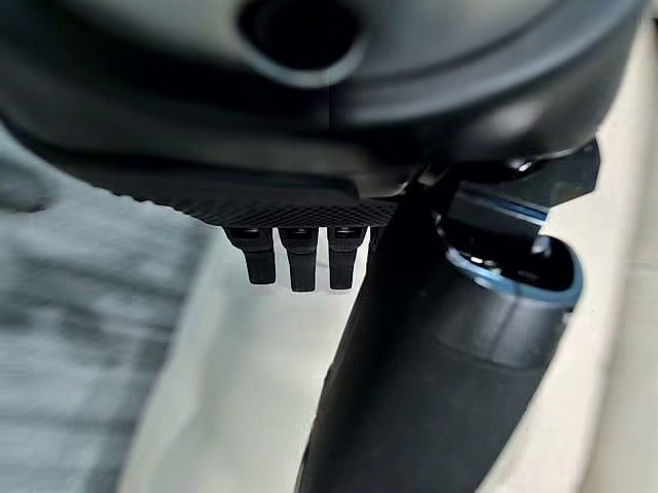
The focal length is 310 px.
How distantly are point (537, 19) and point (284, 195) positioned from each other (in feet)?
0.159

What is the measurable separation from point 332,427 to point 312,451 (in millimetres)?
13

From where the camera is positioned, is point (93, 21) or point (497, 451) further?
point (497, 451)

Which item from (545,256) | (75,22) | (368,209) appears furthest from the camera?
(368,209)

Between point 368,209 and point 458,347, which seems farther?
point 368,209

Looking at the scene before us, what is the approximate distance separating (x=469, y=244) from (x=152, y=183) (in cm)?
6.2

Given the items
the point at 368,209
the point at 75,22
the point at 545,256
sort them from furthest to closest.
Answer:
the point at 368,209
the point at 545,256
the point at 75,22

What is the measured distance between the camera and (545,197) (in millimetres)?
58

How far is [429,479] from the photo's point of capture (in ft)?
0.211

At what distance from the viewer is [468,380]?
0.055 metres

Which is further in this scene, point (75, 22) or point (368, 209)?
point (368, 209)

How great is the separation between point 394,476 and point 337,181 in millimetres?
62

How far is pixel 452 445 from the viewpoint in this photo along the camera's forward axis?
0.061m

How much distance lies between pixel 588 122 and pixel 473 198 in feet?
0.076

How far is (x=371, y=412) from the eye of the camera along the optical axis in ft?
0.207

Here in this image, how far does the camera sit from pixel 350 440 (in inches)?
2.66

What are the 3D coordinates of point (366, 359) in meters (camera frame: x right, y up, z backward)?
(0.005, -0.021, -0.063)

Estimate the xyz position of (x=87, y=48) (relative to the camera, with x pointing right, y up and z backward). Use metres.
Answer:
(-0.034, 0.028, -0.041)

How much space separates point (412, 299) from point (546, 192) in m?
0.032

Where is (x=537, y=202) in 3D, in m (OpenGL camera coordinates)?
(0.035, 0.010, -0.057)

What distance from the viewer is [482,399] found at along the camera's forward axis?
56 mm

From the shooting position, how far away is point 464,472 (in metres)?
0.063

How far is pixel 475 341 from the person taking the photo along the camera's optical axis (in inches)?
2.05
